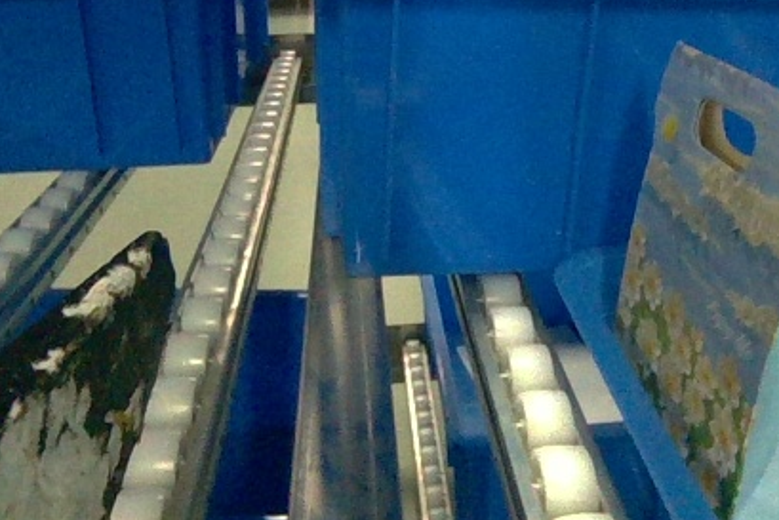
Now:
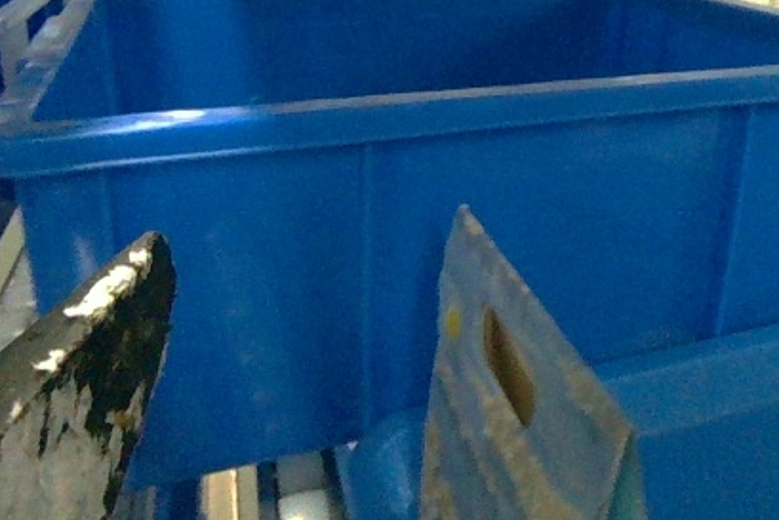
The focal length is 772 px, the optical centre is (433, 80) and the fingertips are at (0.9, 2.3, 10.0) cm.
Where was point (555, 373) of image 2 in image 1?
[775, 117]
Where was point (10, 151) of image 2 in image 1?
out of view
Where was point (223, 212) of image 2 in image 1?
[479, 44]
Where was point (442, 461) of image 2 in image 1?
[649, 250]
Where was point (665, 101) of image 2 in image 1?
out of view
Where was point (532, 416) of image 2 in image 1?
[747, 161]
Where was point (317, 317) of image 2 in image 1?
[538, 147]
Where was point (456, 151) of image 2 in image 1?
[665, 17]
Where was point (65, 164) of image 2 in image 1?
out of view
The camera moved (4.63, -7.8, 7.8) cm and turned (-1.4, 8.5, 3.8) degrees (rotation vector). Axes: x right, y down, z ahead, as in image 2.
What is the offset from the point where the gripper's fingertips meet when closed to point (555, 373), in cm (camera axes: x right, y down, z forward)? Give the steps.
In image 1: (775, 117)
Lens distortion: small
Without the rotation = (775, 117) rotated by (1.4, -8.5, -3.8) degrees = (646, 79)
Parallax in y = 79 − 373 = -294 px
Pixels from centre = 79 − 80 = -1 px
Depth = (focal length × move down − pixels from centre × move ahead) / parallax = (772 × (-7.8) − (-1) × 7.8) / (-294) = (-6021.6 − (-7.8)) / (-294) = -6013.8 / (-294) = 20.5 cm
Right of the camera = (x − centre x) × depth / focal length = (555 − 433) × 20.5 / 772 = 3.2 cm
Down from the camera = (y − centre y) × depth / focal length = (373 − 80) × 20.5 / 772 = 7.8 cm
Offset = (right, down, depth) − fingertips = (3.2, 7.8, 20.5) − (0.9, 2.3, 10.0) = (2.3, 5.5, 10.5) cm
Would closing now pinch that exact spot? no
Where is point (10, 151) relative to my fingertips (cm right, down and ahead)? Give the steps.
In image 1: out of view, so can't triangulate
Estimated depth ≈ 26.4 cm
Right of the camera ≈ -14.6 cm
Down from the camera ≈ 2.5 cm
Offset = (right, down, depth) − fingertips = (-14.6, 2.5, 26.4) − (0.9, 2.3, 10.0) = (-15.5, 0.2, 16.4) cm
Would closing now pinch that exact spot? no
